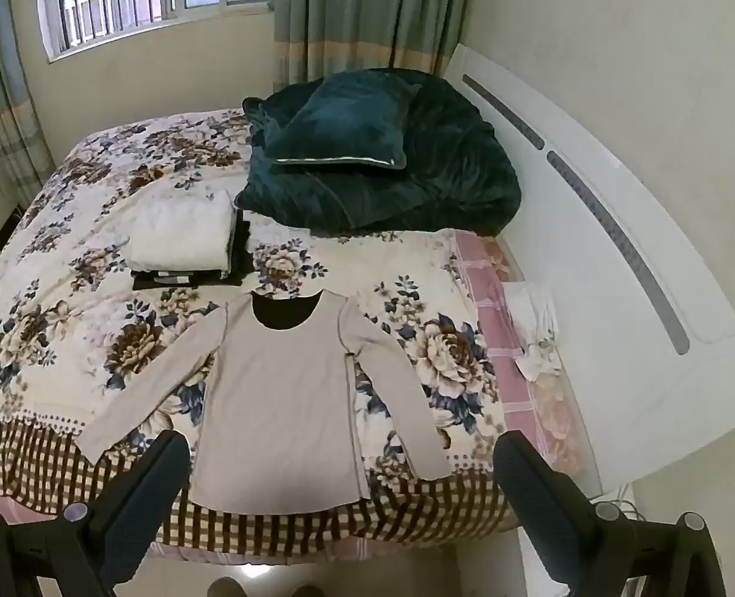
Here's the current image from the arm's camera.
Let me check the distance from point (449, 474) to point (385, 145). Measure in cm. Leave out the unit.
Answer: 76.4
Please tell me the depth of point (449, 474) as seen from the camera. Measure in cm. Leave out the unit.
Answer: 60.1
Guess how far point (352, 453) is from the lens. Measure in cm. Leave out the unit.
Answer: 60.2
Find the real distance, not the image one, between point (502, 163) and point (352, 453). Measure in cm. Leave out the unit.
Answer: 87.3
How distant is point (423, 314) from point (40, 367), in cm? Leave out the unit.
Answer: 93.2
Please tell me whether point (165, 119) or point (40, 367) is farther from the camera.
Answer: point (165, 119)
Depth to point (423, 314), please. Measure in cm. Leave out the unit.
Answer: 84.0
